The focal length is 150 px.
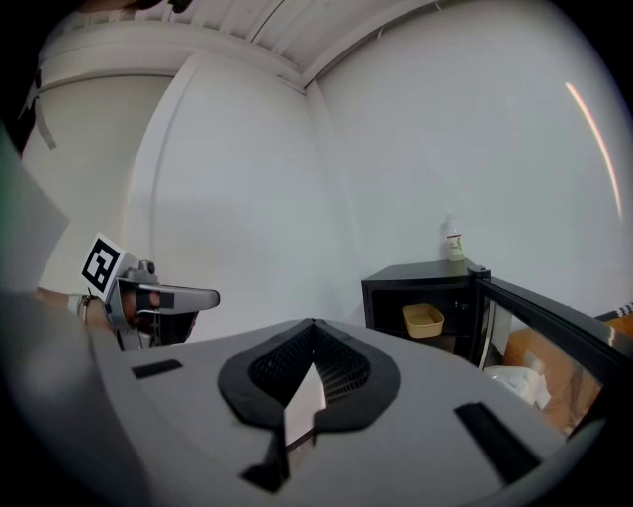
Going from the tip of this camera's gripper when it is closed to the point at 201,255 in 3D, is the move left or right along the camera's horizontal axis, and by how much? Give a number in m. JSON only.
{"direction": "left", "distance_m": 0.409}

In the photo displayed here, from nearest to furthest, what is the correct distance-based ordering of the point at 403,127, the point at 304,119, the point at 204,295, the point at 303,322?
1. the point at 303,322
2. the point at 204,295
3. the point at 403,127
4. the point at 304,119

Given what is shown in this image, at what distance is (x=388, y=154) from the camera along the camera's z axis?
0.710 metres

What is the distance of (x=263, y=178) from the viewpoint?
674 millimetres

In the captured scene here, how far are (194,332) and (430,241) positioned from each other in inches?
41.70

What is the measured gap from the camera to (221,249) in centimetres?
51.2

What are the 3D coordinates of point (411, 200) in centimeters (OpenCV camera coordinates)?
(48.0, -25.0, 66.3)

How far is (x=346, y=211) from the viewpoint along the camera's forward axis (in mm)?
892

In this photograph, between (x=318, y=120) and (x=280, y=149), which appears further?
(x=318, y=120)

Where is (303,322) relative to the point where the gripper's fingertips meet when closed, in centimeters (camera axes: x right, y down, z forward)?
(-0.3, 0.0, -0.4)

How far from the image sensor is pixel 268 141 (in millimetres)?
711

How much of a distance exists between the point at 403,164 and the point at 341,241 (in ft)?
1.837

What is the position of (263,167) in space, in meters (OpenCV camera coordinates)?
(-0.271, -0.415, 0.678)

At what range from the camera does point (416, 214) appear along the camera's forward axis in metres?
0.655

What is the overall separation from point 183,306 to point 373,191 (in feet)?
3.001

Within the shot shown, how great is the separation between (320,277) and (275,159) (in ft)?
2.327

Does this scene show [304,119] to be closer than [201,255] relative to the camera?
No

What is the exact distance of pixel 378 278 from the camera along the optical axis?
50.2cm

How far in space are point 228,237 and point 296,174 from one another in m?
0.533

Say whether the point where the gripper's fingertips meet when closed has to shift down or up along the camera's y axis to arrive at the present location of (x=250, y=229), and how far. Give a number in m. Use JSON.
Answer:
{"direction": "up", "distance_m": 0.141}

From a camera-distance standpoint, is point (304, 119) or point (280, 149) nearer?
point (280, 149)

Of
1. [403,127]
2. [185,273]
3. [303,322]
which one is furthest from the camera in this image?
[403,127]

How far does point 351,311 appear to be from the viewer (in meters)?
0.888

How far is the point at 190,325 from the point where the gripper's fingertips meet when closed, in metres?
0.203

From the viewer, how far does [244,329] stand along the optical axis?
0.525 m

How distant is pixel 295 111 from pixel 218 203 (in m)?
0.979

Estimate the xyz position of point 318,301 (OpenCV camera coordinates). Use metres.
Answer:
(0.011, 0.291, 0.816)
